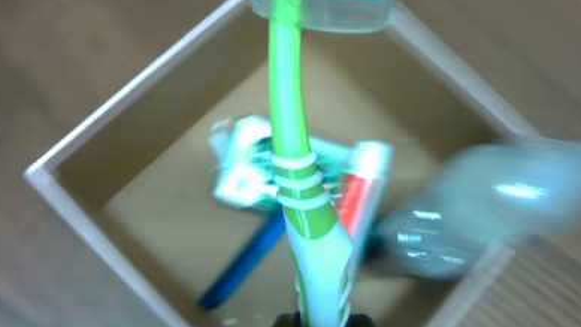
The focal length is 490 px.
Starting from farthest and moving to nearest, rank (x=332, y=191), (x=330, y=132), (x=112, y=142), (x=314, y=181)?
(x=330, y=132) → (x=332, y=191) → (x=112, y=142) → (x=314, y=181)

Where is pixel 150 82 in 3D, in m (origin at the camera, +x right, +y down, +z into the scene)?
(-0.069, -0.040, 0.243)

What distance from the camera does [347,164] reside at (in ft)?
1.016

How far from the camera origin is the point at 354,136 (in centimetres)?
34.5

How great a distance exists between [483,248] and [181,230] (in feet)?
0.626

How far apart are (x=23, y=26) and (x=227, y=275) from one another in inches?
9.00

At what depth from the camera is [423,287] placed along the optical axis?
0.297 metres

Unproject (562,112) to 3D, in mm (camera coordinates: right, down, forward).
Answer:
(210, -39, 361)

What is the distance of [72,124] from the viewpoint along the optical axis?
1.105 ft

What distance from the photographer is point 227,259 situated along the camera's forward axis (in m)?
0.320

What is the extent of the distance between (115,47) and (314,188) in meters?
0.311

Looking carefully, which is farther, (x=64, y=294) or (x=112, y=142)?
(x=64, y=294)

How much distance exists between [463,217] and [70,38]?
295mm

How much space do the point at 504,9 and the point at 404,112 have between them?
0.141m

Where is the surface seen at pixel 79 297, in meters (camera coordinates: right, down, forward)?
(-0.131, 0.084, 0.310)

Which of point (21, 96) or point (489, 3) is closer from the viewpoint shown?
point (21, 96)

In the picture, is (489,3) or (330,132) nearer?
(330,132)

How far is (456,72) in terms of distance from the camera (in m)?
0.255

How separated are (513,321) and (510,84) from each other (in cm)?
17.6

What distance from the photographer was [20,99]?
0.339m

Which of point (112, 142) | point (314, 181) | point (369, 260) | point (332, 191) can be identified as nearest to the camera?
point (314, 181)

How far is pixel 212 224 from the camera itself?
32.5 cm

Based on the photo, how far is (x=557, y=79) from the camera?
367mm
